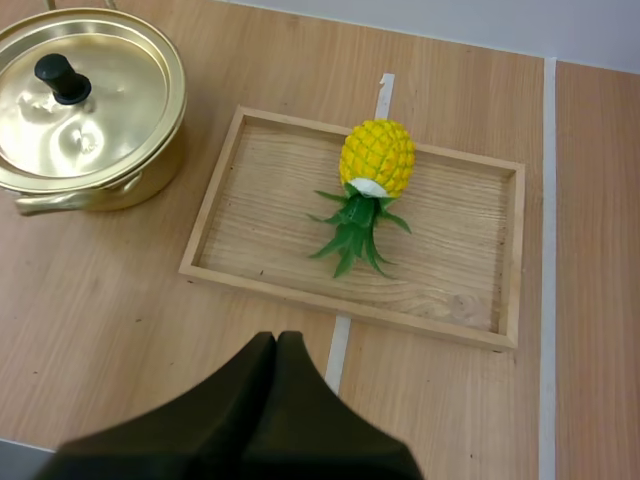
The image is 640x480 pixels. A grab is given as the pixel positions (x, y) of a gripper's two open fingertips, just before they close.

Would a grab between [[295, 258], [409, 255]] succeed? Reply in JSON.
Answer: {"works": false, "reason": "off_balance"}

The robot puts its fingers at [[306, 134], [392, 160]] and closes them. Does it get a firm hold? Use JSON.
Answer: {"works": false, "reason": "finger_hits_object"}

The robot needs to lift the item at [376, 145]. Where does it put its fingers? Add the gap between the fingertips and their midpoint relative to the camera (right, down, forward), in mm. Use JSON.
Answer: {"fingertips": [[317, 189], [409, 213]], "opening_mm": 75, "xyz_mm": [32, -34, 308]}

